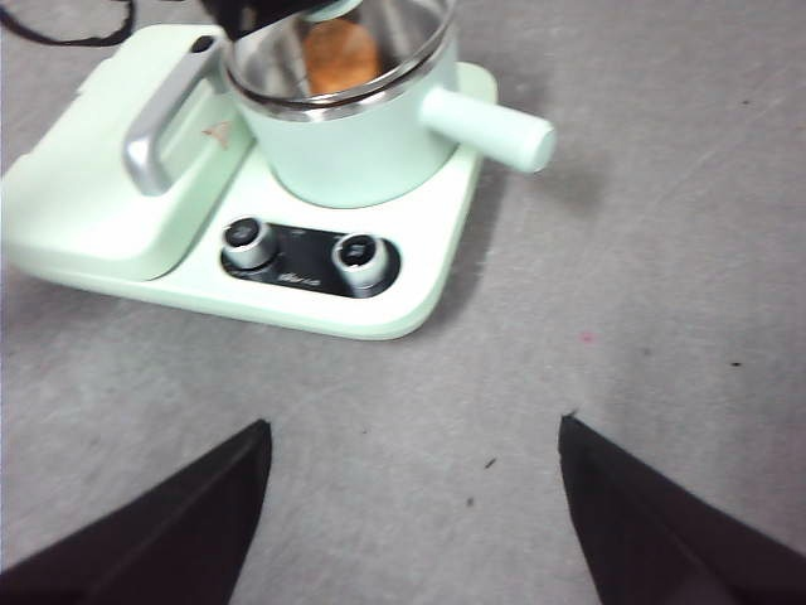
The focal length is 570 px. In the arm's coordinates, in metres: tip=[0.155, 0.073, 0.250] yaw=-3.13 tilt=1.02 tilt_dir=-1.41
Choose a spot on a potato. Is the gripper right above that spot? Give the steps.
Potato: pixel (340, 54)
Spot straight below the gripper: below the image
Offset right in the image ≈ -0.069 m
Offset up in the image ≈ 0.299 m
Image right, in the arm's axes = (cos(yaw), sin(yaw)) = (cos(-3.13), sin(-3.13)) = (-1.000, -0.012)
Image up, in the arm's axes = (-sin(yaw), cos(yaw)) = (0.012, -1.000)
Move = offset right * image right + offset up * image up = -0.069 * (-1.000, -0.012) + 0.299 * (0.012, -1.000) = (0.073, -0.298) m
Target = tip + move = (0.155, 0.073) + (0.073, -0.298) = (0.228, -0.225) m
Distance to move = sqrt(0.073^2 + (-0.298)^2) = 0.307 m
Lined up (within 0.02 m)? 0.307 >= 0.02, so no
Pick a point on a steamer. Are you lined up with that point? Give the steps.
Steamer: pixel (353, 138)
Spot straight below the gripper: below the image
Offset right in the image ≈ -0.064 m
Offset up in the image ≈ 0.243 m
Image right, in the arm's axes = (cos(yaw), sin(yaw)) = (cos(-3.13), sin(-3.13)) = (-1.000, -0.012)
Image up, in the arm's axes = (-sin(yaw), cos(yaw)) = (0.012, -1.000)
Move = offset right * image right + offset up * image up = -0.064 * (-1.000, -0.012) + 0.243 * (0.012, -1.000) = (0.067, -0.242) m
Target = tip + move = (0.155, 0.073) + (0.067, -0.242) = (0.222, -0.169) m
Distance to move = sqrt(0.067^2 + (-0.242)^2) = 0.251 m
Lined up (within 0.02 m)? 0.251 >= 0.02, so no
